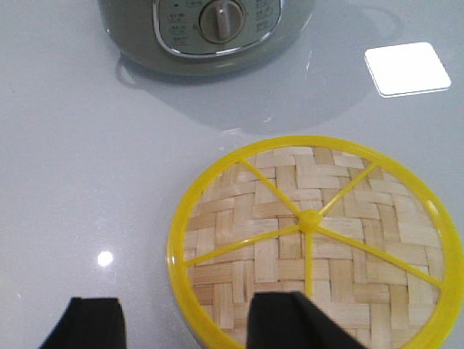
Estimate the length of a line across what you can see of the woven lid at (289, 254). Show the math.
Physical size: about 21.3 cm
Endpoints: (169, 257), (460, 251)
Size in pixels = sqrt((460 - 169)^2 + (257 - 251)^2) = 291 px
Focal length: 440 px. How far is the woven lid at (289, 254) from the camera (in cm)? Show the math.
Distance = focal length * physical size / size in pixels = 440 * 21.3 / 291 = 32.2 cm
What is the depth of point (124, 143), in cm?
45.9
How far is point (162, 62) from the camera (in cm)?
46.3
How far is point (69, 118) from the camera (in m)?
0.490
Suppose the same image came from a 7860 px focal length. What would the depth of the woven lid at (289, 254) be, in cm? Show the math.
Distance = focal length * physical size / size in pixels = 7860 * 21.3 / 291 = 575.3 cm
